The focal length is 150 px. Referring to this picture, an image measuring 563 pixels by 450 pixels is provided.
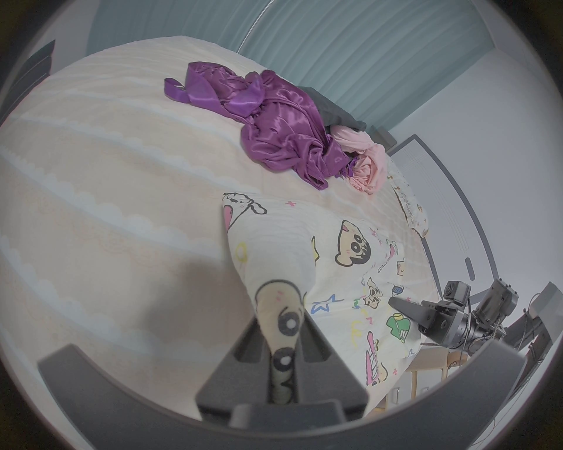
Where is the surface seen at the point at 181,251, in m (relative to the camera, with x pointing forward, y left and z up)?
(0.102, 0.075, -0.020)

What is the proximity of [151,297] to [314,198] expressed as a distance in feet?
0.752

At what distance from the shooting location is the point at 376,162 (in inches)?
12.79

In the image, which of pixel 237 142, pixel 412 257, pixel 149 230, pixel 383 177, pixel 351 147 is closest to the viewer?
pixel 149 230

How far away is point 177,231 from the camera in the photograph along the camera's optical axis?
107 millimetres

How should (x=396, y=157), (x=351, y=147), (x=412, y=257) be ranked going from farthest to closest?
(x=396, y=157)
(x=412, y=257)
(x=351, y=147)

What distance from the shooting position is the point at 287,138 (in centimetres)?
21.2

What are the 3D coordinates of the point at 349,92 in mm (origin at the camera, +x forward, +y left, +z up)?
(1020, -622, 1192)

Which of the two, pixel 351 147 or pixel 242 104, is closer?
pixel 242 104

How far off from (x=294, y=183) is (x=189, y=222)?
0.157 meters

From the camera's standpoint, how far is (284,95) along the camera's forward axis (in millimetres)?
216

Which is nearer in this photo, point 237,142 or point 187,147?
point 187,147

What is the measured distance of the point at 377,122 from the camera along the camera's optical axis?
1286mm

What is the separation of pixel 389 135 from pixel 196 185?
186.9 centimetres

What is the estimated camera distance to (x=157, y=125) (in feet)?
0.426

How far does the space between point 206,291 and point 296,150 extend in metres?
0.222

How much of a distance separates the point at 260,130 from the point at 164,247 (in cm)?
19.3

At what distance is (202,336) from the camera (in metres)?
0.083

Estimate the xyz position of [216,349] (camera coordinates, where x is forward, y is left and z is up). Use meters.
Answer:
(0.083, 0.045, -0.087)

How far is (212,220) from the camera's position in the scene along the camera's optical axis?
0.127 metres

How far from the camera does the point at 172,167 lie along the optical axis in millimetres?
125

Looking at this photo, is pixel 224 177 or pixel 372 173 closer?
pixel 224 177

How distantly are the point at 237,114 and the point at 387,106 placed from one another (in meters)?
1.781
